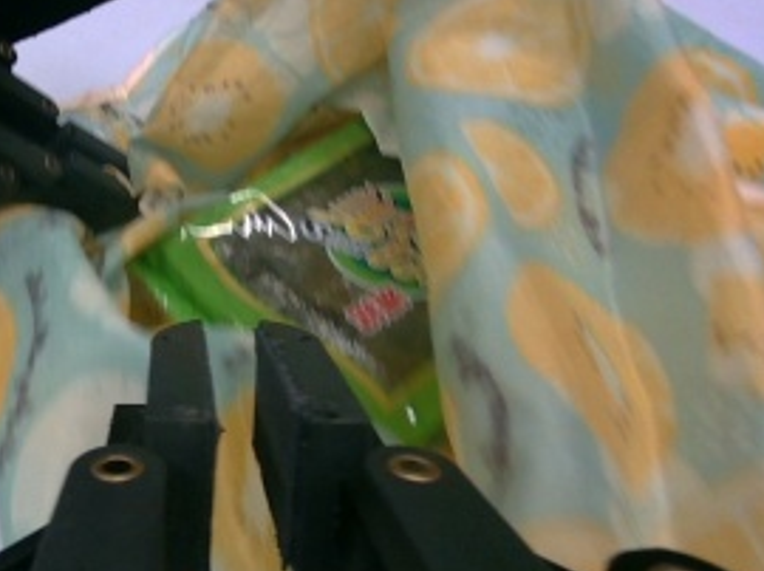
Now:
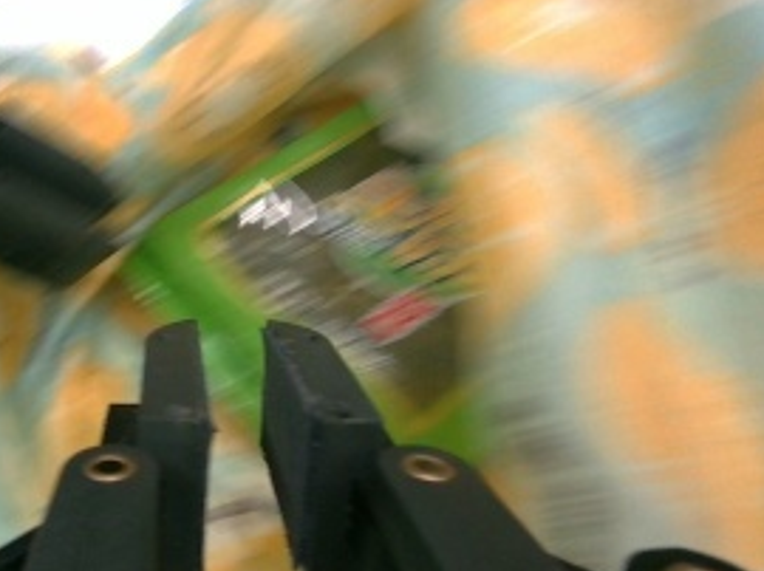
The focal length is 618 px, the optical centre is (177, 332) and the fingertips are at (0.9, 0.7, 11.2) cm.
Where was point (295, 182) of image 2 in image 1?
[292, 194]
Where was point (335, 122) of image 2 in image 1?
[324, 144]
